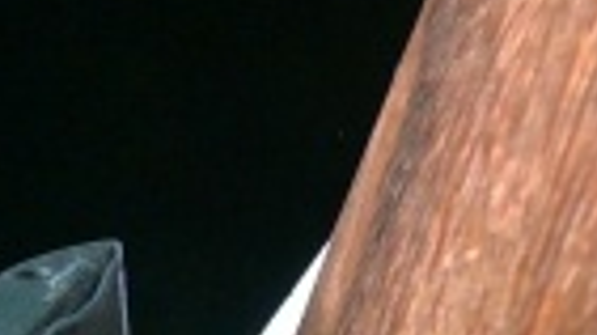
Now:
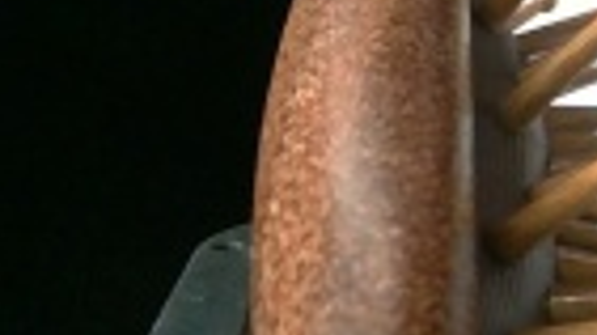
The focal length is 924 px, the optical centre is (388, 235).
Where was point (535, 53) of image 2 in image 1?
moved
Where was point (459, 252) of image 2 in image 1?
moved
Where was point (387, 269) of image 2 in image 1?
moved
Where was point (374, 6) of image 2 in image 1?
moved
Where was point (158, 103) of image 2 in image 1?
out of view
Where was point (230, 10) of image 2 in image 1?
out of view
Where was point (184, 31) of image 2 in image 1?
out of view
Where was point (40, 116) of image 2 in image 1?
out of view
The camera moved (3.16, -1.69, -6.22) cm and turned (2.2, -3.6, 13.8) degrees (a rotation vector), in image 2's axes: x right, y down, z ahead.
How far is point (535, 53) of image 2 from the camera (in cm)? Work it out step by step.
Match in image 1: it moved, so can't triangulate
Estimated depth ~ 9.1 cm
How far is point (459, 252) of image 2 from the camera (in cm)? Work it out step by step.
Match in image 1: it moved, so can't triangulate
Estimated depth ~ 6.4 cm
